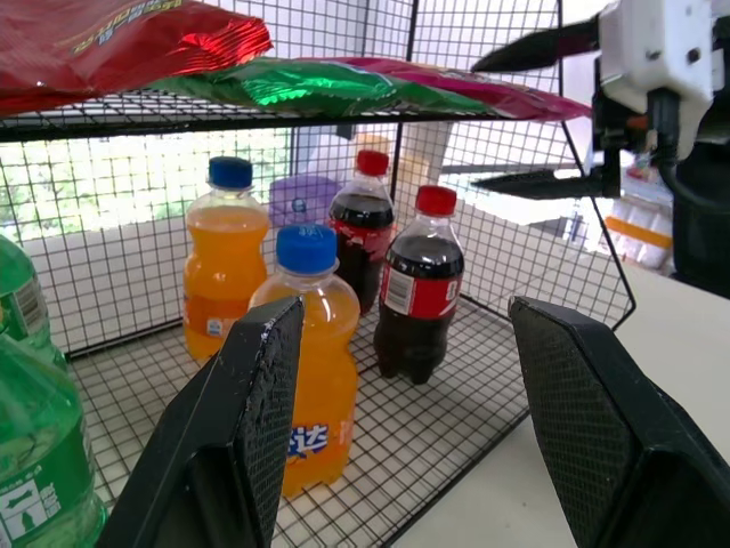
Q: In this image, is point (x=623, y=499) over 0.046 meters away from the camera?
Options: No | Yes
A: Yes
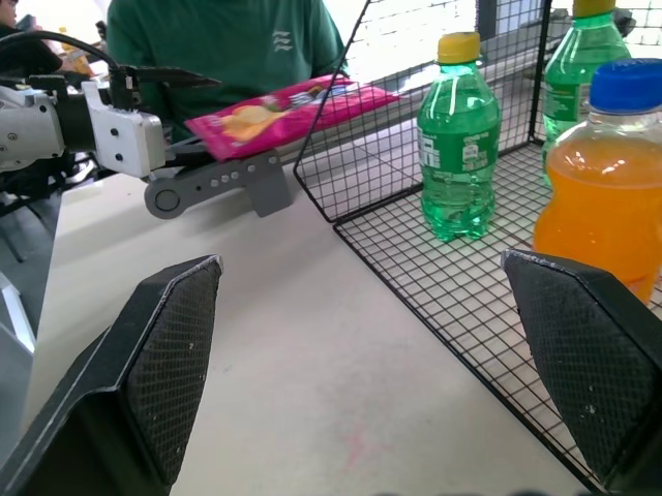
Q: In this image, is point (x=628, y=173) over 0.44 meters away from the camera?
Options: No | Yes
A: No
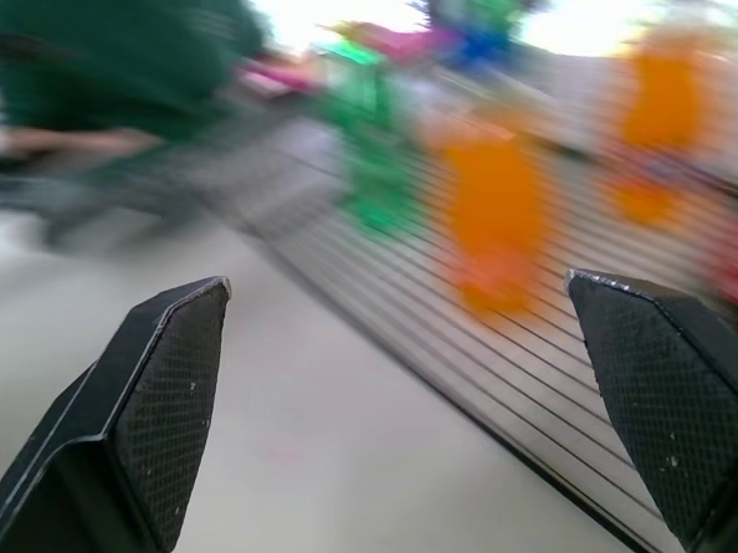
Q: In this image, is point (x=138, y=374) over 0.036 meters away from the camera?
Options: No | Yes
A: Yes
